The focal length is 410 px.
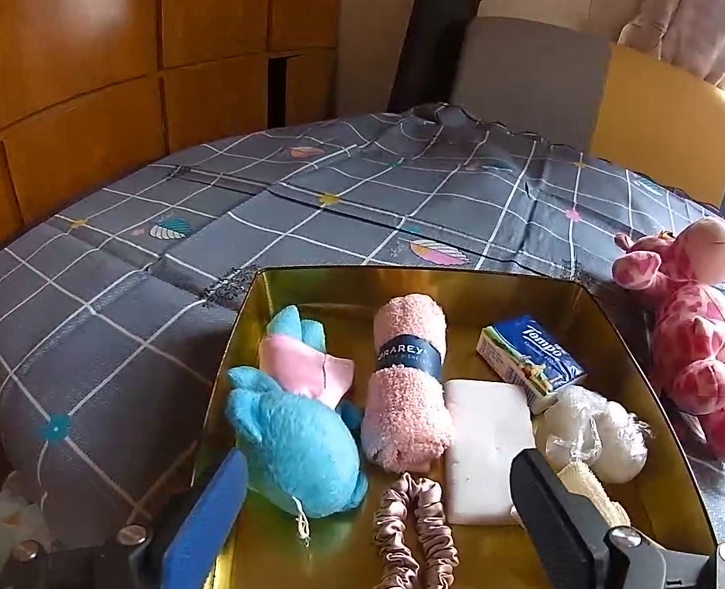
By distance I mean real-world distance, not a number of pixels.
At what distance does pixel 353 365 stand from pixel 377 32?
1.346m

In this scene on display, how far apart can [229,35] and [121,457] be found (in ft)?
3.301

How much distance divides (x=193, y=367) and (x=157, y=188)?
1.375ft

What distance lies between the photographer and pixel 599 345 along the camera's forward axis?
28.5cm

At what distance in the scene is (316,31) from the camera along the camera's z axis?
44.51 inches

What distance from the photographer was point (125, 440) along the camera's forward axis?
23.2 centimetres

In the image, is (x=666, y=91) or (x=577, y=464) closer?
(x=577, y=464)

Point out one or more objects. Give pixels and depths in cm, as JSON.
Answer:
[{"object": "gold tray", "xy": [613, 365], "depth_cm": 26.5}, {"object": "blue tissue pack", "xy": [530, 356], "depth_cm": 27.2}, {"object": "rolled pink towel", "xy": [404, 383], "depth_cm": 23.5}, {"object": "blue plush toy", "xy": [295, 442], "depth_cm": 17.6}, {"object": "pink scrunchie", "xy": [414, 548], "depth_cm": 18.6}, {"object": "pink giraffe toy", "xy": [693, 343], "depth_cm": 24.1}]

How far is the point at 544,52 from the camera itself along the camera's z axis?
32.68 inches

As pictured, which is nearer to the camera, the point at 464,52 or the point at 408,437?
the point at 408,437

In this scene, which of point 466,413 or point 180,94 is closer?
point 466,413

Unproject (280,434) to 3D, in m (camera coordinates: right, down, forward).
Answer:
(-0.038, 0.063, 0.176)

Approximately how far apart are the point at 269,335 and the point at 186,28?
86.8 centimetres

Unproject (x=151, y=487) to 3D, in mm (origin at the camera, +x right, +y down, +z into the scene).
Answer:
(-133, 116, 208)

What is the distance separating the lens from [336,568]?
0.179 meters

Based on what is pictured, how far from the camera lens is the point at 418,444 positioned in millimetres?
216

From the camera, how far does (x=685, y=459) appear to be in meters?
0.173

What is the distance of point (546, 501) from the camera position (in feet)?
0.253
